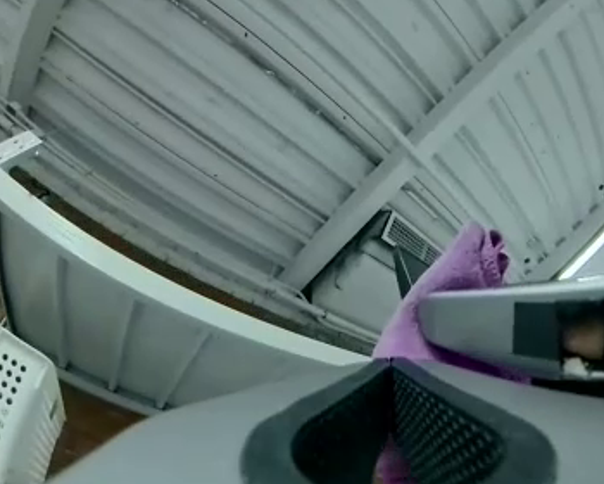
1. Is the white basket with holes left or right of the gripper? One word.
Left
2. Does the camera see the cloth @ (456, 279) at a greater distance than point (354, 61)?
No.
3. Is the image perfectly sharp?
No, it's somewhat soft.
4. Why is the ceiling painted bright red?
It isn't; it's whitish grey.
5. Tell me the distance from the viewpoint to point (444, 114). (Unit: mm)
1036
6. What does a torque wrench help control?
How tightly a fastener is turned.
